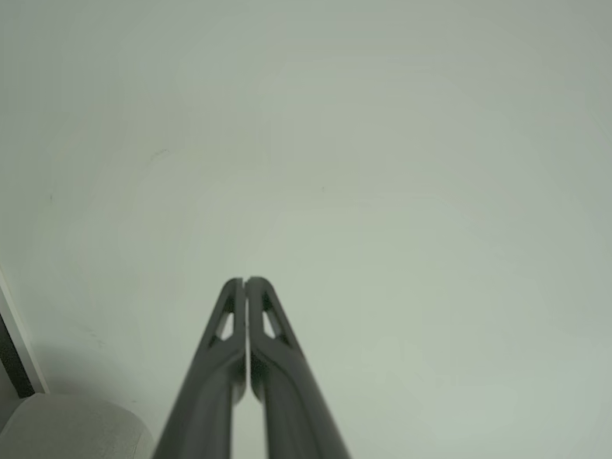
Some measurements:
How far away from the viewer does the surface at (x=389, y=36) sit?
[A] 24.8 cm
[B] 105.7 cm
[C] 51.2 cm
C
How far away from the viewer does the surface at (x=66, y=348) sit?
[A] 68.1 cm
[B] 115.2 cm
A
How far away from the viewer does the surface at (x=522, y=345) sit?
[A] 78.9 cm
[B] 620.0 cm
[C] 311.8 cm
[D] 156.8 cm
A
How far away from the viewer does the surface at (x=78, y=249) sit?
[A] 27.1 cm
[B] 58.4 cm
B
